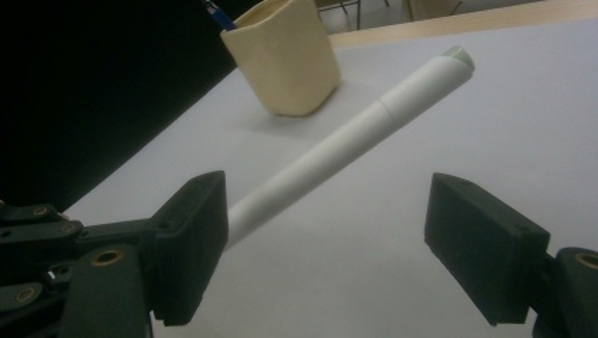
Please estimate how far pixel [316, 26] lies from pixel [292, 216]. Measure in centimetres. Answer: 19.7 cm.
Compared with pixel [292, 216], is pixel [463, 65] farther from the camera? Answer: No.
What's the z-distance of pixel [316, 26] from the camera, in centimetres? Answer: 31.3 cm.
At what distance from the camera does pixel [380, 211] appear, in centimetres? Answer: 21.2 cm.
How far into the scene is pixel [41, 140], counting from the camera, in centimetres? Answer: 48.2 cm.
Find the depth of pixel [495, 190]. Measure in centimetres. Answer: 18.6 cm.
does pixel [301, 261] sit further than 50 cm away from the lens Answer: No.
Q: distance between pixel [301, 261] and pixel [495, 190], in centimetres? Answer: 13.1 cm.
